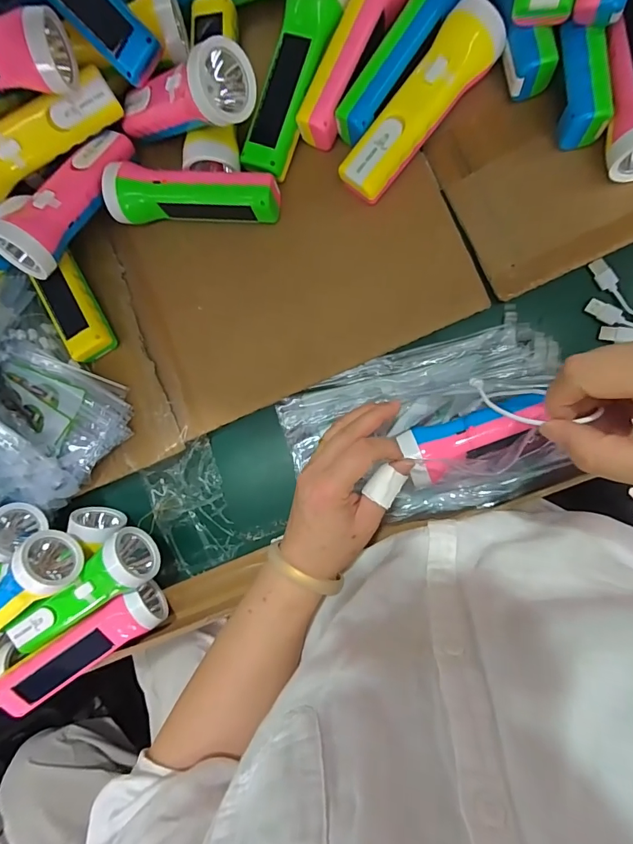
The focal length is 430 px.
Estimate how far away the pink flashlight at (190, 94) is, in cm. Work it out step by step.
Endpoints: (124, 104), (255, 77)
Real size ≈ 11.6 cm
Apparent size = sqrt((255 - 124)^2 + (104 - 77)^2) = 134 px
Depth = focal length * real size / apparent size = 430 * 11.6 / 134 = 37.2 cm
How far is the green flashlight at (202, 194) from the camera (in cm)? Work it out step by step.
Endpoints: (102, 194), (280, 194)
Real size ≈ 17.1 cm
Apparent size = 280 - 102 = 178 px
Depth = focal length * real size / apparent size = 430 * 17.1 / 178 = 41.3 cm
